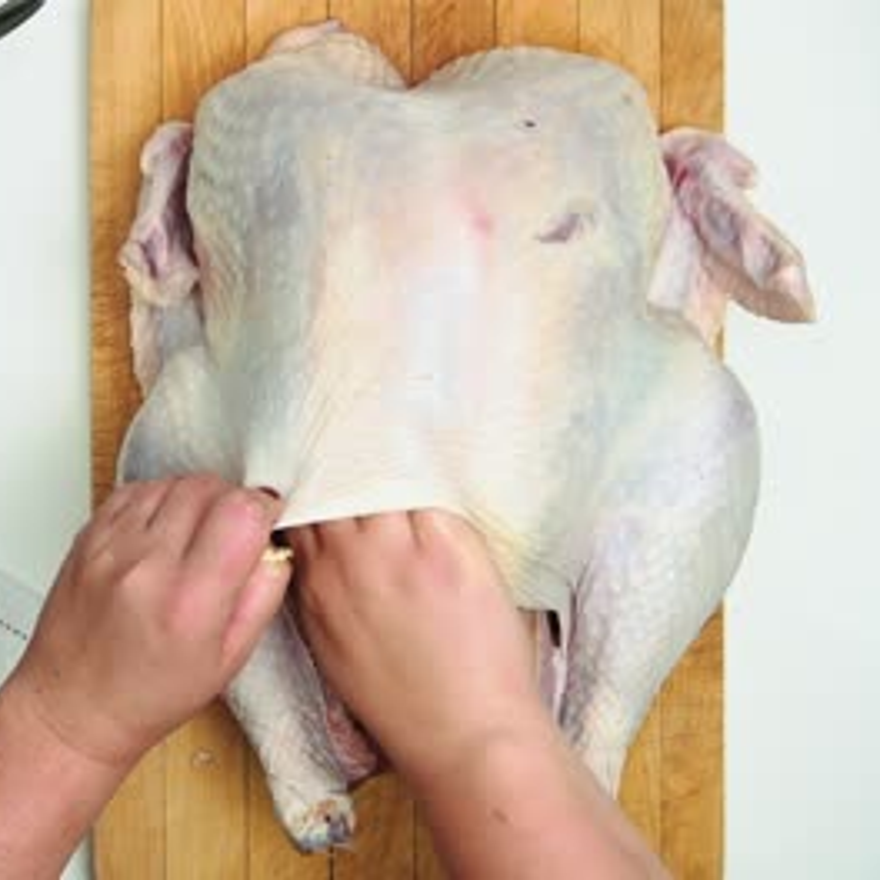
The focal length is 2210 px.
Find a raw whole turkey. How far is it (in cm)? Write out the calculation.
Pixel: (461, 358)
Edge pixels: (281, 38), (655, 691)
Apparent size = √((655 − 281)² + (691 − 38)²) = 753 px
Real size ≈ 33.2 cm
Distance = focal length × real size / apparent size = 2210 × 33.2 / 753 = 97.4 cm
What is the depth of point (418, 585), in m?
0.921
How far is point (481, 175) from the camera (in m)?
0.953
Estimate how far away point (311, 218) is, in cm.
95.1
